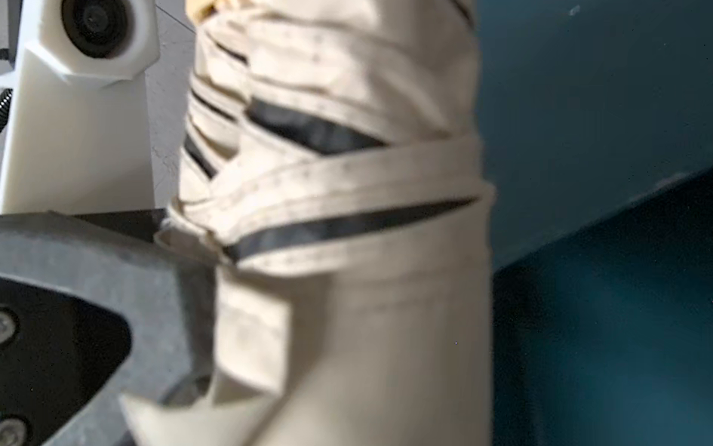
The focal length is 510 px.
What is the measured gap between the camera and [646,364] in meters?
0.219

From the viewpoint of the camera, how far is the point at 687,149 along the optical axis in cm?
16.3

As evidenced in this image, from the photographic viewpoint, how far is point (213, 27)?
0.072 m

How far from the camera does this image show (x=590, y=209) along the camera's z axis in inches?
7.09

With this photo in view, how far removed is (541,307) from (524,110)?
0.298 feet

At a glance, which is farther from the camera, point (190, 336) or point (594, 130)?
point (594, 130)

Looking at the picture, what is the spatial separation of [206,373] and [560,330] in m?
0.219

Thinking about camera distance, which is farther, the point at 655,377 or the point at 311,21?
the point at 655,377

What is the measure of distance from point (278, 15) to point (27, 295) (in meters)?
0.076

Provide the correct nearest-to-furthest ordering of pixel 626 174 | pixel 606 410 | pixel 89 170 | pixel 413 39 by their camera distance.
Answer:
pixel 413 39 < pixel 89 170 < pixel 626 174 < pixel 606 410

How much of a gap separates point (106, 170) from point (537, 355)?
0.669 feet

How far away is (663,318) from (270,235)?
213mm

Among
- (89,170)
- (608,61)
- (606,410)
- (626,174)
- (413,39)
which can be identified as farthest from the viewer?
(606,410)

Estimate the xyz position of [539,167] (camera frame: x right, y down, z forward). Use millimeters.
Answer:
(68, -20, 205)

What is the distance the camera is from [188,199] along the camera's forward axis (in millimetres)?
76

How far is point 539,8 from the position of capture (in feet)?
0.810

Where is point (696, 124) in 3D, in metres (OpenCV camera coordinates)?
(0.099, -0.028, 0.165)

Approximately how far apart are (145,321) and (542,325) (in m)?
0.223

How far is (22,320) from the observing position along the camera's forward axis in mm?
93

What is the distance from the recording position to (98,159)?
0.136 metres

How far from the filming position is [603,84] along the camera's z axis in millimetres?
199

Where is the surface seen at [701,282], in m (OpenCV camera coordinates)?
(0.131, 0.021, 0.218)

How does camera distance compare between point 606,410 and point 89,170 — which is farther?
point 606,410
